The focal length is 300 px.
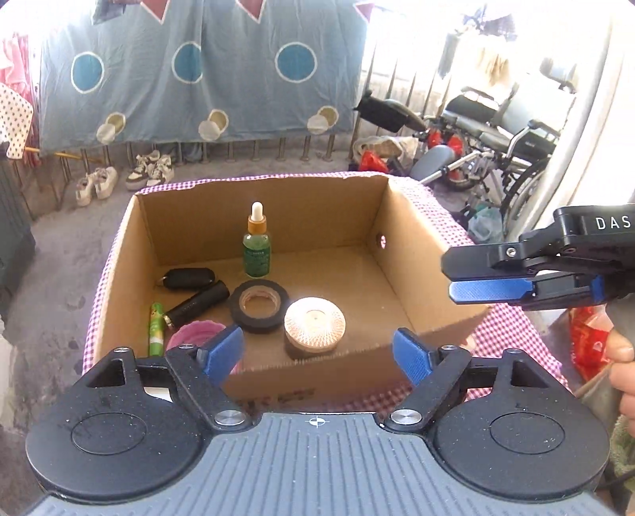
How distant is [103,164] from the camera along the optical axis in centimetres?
124.9

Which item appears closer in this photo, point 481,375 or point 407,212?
point 481,375

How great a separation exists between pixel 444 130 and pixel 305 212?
1.32 m

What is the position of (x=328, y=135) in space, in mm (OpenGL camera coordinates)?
(54, 702, -1550)

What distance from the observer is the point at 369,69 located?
1.33 metres

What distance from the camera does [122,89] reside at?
1000 millimetres

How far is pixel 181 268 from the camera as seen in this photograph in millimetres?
326

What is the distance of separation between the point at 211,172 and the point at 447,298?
139.9 cm

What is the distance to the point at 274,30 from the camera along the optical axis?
1.05m

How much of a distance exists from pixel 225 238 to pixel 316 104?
1303 mm

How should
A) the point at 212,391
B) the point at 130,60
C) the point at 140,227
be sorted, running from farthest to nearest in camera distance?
the point at 130,60 > the point at 140,227 > the point at 212,391

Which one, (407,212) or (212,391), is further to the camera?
(407,212)

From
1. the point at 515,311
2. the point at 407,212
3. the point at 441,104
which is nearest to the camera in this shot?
the point at 407,212

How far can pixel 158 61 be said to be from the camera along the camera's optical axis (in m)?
0.98

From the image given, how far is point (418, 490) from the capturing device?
0.04 meters

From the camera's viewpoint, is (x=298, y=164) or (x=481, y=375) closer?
(x=481, y=375)

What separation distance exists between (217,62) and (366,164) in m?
0.86

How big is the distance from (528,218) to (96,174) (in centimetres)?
198.2

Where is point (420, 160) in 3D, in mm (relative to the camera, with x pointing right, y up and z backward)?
(404, 401, -1084)

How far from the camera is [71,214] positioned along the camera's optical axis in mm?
1036

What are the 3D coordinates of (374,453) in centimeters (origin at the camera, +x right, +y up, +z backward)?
(1.1, -3.8, -4.9)

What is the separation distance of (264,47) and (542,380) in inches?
58.73

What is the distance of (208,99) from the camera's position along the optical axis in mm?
1201
